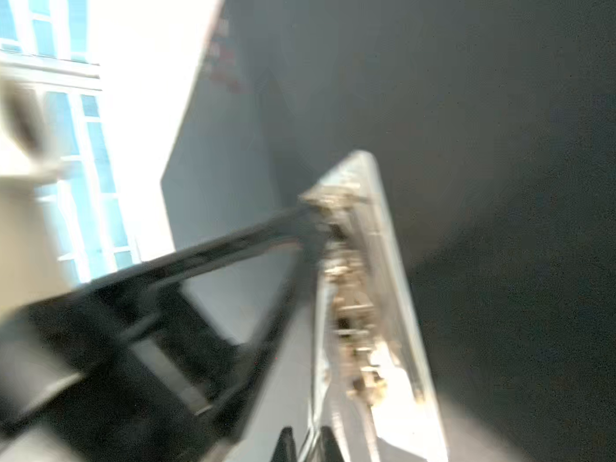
[request] In the wrist camera image, what side-to-side and up-down translation aligns the tool tip with the metal clip @ (354, 308), in centimeters? Digits only. Count right and down as positive.
[reply] (2.2, -2.2)
[request] What's the remaining forward stroke to the metal clip @ (354, 308), in centimeters? Digits only.
[reply] 3.8
